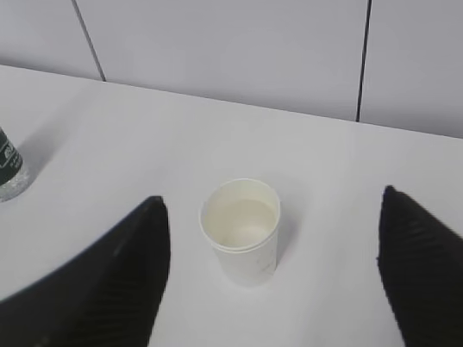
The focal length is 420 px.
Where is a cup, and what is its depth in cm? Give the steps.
Position in the image: (240, 214)
Endpoints: (240, 179), (240, 283)
Size in the image = 283 − 179 = 104 px
True size ≈ 9.8 cm
Depth = focal length × true size / size in the image = 420 × 9.8 / 104 = 39.6 cm
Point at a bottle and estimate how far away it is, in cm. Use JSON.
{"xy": [14, 171], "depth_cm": 50.1}
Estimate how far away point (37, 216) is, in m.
0.495
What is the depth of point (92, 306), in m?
0.073
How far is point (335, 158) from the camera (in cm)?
53.3
